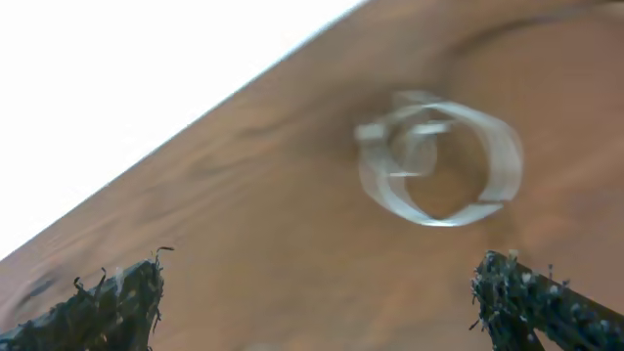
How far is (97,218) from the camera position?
1.426 feet

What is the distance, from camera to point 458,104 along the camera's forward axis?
12.95 inches

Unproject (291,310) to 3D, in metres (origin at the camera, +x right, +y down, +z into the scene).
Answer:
(-0.019, 0.131, 0.309)

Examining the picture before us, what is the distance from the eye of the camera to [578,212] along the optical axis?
26.4 cm

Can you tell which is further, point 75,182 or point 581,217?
point 75,182

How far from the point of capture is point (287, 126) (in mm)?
389

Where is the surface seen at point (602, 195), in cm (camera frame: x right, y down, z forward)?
(24.0, 1.6, 26.2)

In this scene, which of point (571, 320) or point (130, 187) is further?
point (130, 187)

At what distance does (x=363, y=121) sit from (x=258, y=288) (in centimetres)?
21.3

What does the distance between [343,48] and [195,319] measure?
1.193ft

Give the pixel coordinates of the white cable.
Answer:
(503, 154)

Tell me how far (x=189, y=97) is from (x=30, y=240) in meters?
0.33

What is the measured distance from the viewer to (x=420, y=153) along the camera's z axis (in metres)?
0.32

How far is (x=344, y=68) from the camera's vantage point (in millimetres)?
393

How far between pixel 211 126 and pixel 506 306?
0.41 meters

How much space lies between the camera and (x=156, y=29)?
337 mm

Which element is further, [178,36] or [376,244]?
[178,36]

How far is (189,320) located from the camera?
0.34 meters
